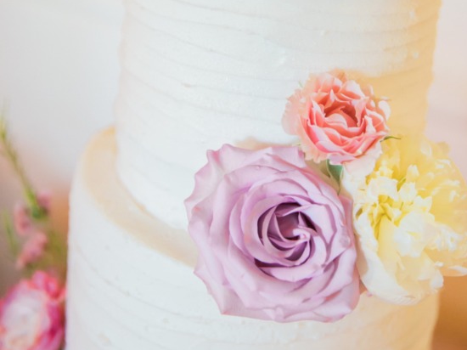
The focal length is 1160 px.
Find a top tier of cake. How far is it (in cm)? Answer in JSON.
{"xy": [261, 42], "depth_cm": 54.7}
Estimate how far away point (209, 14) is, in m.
0.551
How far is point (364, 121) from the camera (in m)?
0.521
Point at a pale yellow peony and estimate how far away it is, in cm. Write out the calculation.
Pixel: (413, 220)
Endpoints: (401, 138), (421, 298)
Apparent span = √((421 - 401)² + (298 - 138)²) = 161 px
True span ≈ 7.1 cm
Distance from the camera = focal length · true span / apparent span = 1160 · 7.1 / 161 = 51.2 cm
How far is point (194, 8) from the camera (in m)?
0.554
